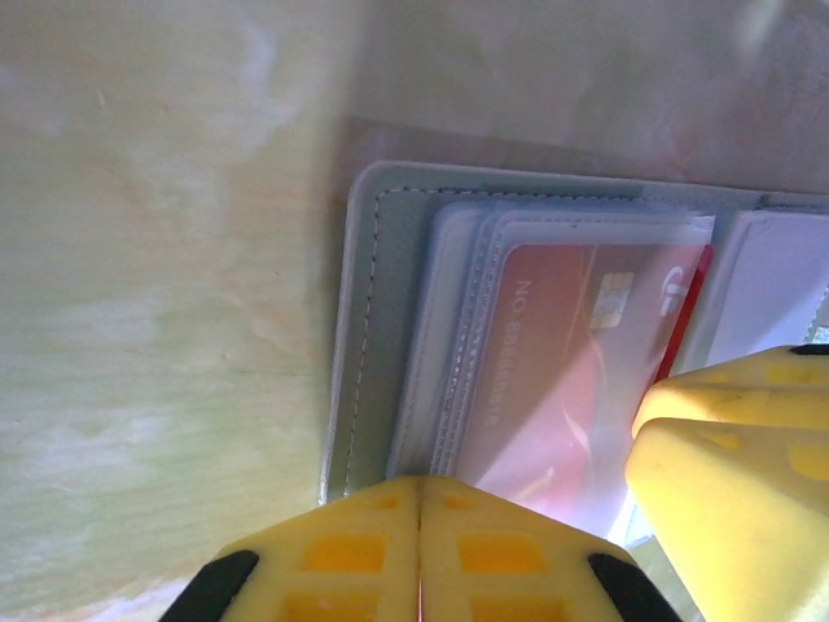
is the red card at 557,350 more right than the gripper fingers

Yes

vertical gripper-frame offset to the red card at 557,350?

Up 2 centimetres

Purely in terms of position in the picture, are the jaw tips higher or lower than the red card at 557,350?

Lower

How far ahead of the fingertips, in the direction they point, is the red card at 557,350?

1 centimetre

